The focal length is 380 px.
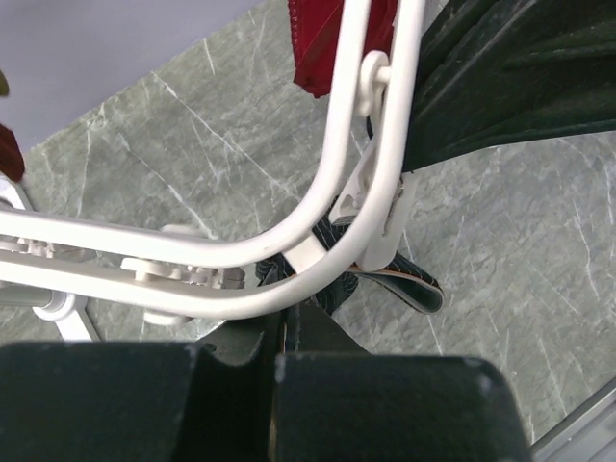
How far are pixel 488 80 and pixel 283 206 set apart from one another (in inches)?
16.70

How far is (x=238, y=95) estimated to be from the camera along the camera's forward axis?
1.777 ft

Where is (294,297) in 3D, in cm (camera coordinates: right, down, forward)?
(-0.3, 1.5, 8.6)

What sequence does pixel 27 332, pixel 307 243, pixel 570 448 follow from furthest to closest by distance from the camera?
pixel 27 332 → pixel 570 448 → pixel 307 243

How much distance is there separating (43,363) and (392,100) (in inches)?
3.23

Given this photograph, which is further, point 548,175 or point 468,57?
point 548,175

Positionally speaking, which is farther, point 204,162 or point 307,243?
point 204,162

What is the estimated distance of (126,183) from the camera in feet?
1.705

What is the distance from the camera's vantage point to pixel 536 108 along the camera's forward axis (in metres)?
0.103

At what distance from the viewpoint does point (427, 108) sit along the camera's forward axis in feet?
0.303

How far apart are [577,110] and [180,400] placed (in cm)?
12.2

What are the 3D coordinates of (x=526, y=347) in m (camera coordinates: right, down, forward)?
(0.276, 0.143, 0.467)

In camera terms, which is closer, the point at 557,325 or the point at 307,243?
the point at 307,243

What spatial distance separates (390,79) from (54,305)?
504 millimetres

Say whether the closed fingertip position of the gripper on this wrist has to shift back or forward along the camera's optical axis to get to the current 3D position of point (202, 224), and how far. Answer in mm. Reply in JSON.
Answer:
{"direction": "forward", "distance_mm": 356}

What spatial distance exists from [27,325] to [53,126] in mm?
276

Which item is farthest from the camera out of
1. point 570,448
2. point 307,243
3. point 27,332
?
point 27,332

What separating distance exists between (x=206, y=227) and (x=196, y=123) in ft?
0.502

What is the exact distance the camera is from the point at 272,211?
1.665 feet

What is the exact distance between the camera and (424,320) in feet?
1.560

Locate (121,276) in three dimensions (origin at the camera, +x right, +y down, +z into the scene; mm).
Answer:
(-46, 11, 93)

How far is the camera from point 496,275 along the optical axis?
484 millimetres

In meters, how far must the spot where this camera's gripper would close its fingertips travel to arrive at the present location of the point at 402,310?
0.362

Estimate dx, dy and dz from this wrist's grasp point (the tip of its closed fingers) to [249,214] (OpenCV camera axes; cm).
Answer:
(-7.1, -4.4, 35.8)

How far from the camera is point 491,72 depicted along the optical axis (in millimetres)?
90

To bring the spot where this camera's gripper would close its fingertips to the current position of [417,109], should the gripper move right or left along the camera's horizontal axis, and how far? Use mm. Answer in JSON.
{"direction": "right", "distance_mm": 33}

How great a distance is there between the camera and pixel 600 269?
48.4 cm
